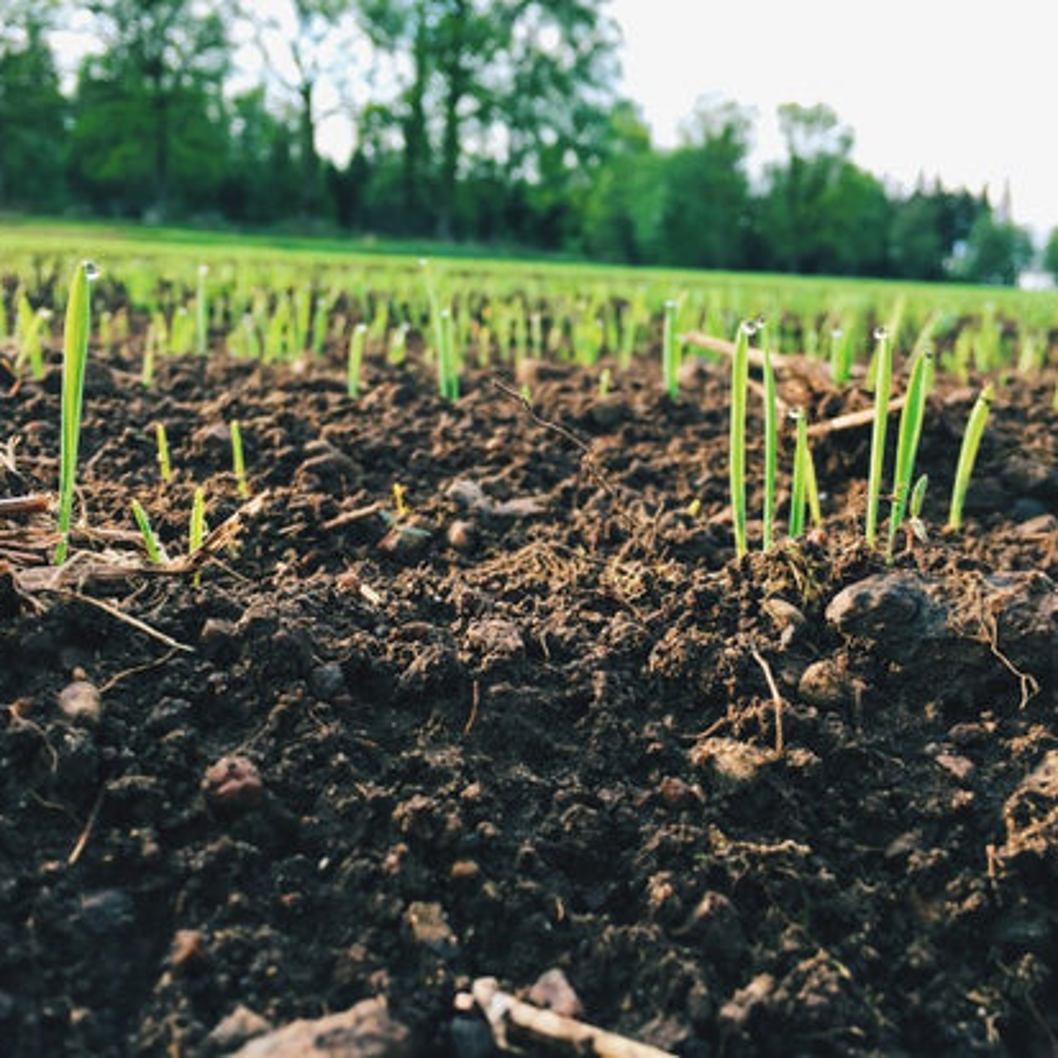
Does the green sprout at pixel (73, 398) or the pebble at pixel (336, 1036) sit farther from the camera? green sprout
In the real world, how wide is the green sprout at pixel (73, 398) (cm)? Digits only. 0.5
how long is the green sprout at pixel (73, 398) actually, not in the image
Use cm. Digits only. 6.2
